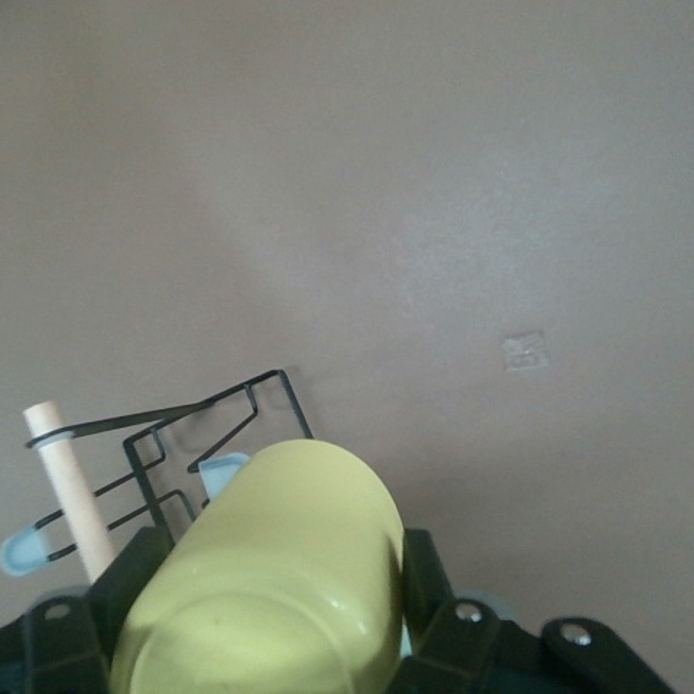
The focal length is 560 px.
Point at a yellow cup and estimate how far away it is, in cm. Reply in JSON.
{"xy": [273, 599], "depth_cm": 11.2}
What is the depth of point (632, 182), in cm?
35.6
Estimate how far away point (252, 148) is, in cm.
40.6
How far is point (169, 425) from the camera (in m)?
0.41
